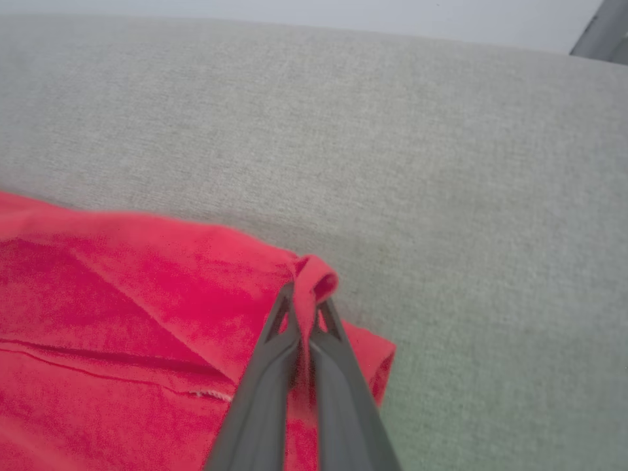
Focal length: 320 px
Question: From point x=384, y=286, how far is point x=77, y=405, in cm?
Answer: 16 cm.

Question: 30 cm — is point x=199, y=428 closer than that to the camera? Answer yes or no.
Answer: Yes.

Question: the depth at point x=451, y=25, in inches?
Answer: 16 in.

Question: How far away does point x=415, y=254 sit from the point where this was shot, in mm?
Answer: 180 mm.

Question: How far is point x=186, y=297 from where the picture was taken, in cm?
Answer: 15 cm.

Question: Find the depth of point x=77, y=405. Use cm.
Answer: 14 cm.

